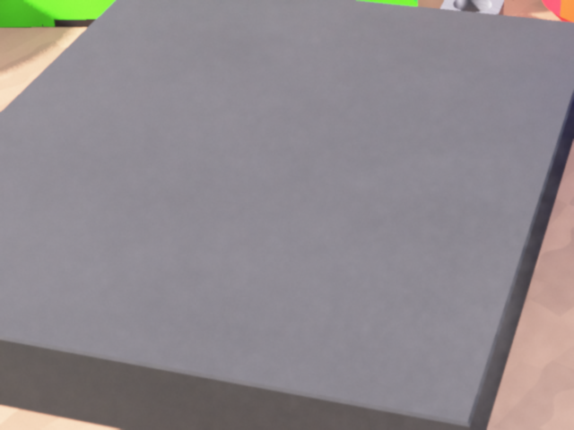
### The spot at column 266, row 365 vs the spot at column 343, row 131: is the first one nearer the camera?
yes

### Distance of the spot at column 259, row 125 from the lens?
0.490 m

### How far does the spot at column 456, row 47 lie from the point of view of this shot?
0.538 m

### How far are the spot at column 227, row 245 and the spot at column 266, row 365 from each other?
0.061 m

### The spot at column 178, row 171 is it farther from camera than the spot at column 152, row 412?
yes

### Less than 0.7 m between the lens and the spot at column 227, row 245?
yes

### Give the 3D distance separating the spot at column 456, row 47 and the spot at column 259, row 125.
0.096 m

